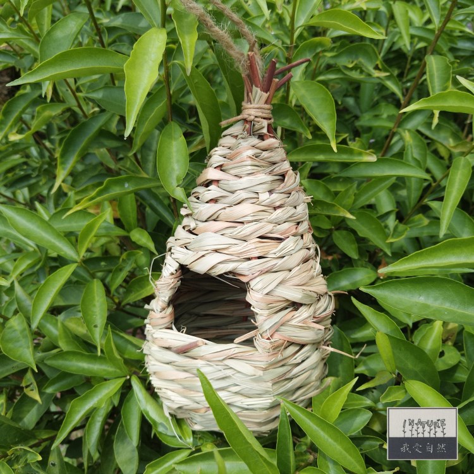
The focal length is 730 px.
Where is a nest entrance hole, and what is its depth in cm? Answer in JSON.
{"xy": [213, 308], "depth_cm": 49.5}
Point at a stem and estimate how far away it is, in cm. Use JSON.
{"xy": [76, 98], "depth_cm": 48.4}
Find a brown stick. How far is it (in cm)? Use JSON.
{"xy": [269, 76], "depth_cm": 40.1}
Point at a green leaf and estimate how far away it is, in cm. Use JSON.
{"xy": [74, 66], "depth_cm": 39.0}
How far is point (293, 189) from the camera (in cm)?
41.0
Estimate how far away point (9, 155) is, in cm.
57.1
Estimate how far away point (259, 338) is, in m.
0.387
